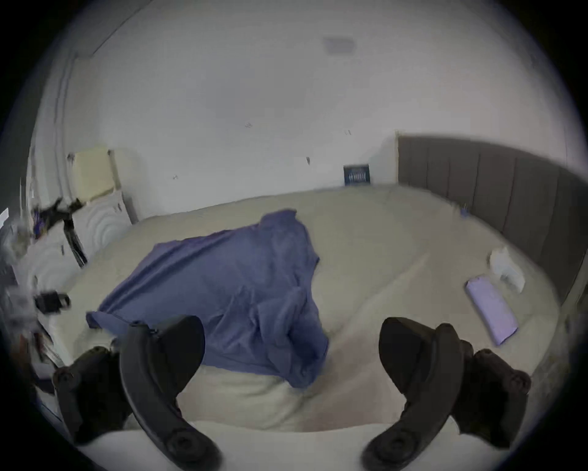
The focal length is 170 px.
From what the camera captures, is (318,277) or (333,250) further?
(333,250)

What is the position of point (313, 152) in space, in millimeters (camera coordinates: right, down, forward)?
(120, -514, 997)

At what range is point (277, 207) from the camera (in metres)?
0.82

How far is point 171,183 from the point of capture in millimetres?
1079

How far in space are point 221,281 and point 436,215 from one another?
0.69 m

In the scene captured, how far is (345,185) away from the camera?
3.556ft

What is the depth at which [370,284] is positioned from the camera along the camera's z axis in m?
0.31

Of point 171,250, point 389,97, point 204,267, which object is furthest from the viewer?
point 389,97

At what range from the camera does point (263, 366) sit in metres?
0.19

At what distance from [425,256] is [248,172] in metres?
1.05

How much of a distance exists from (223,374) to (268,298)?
0.525ft

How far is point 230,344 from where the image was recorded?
21.8cm

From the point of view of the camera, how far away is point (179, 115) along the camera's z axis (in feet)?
2.78

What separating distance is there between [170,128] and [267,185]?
2.862 ft

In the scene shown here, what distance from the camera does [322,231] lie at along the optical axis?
0.53 metres

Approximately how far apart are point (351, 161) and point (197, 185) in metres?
1.06

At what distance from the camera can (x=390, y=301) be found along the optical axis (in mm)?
269

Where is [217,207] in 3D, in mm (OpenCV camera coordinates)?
(-493, -183, 1038)

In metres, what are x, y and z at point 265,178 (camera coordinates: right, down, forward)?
(-0.184, -0.369, 1.075)

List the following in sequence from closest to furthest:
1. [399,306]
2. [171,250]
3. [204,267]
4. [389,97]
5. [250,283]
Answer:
1. [399,306]
2. [250,283]
3. [204,267]
4. [171,250]
5. [389,97]

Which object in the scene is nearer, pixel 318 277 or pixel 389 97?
pixel 318 277

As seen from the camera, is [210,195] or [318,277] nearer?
[318,277]

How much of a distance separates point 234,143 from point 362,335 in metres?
1.16
